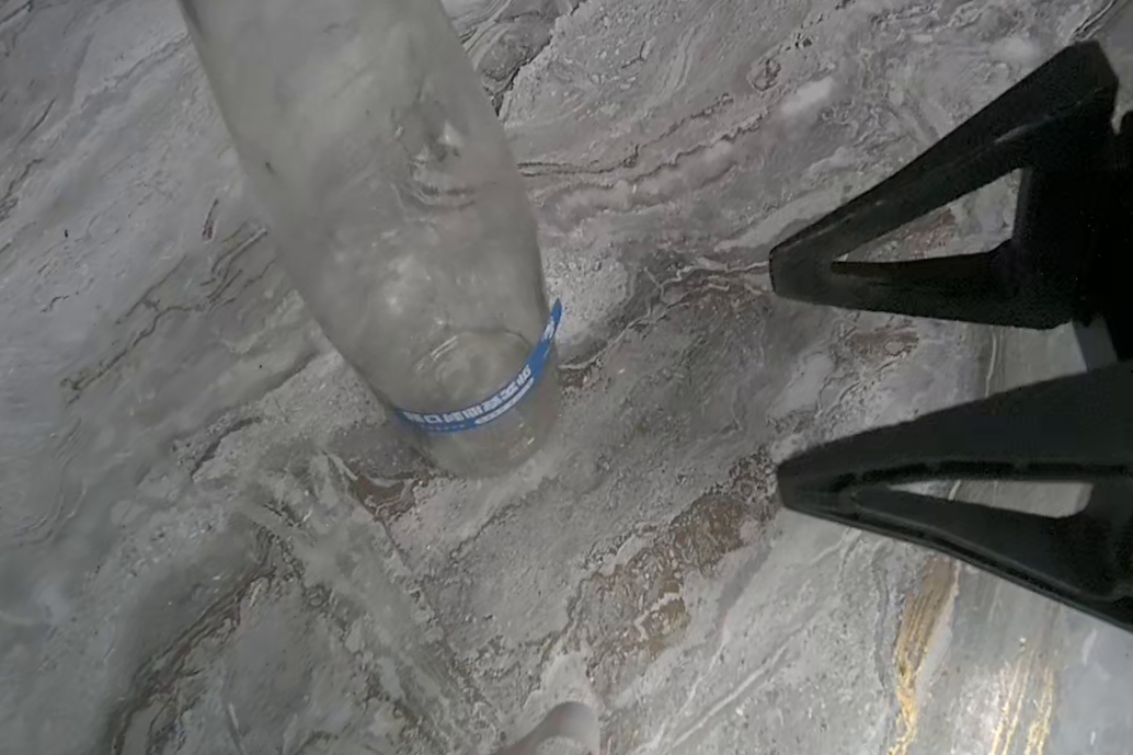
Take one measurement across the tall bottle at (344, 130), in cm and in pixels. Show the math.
Actual span ≈ 5.7 cm
Opposite edges: (245, 170), (476, 79)
Apparent span = √((476 - 245)² + (170 - 79)²) = 248 px
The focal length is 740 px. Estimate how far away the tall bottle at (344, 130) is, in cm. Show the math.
Distance from the camera = focal length · actual span / apparent span = 740 · 5.7 / 248 = 17.0 cm
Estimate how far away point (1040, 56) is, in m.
0.384
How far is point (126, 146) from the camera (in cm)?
41.3
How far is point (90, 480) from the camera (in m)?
0.349
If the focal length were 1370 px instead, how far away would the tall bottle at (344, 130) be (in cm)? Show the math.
Distance from the camera = focal length · actual span / apparent span = 1370 · 5.7 / 248 = 31.5 cm
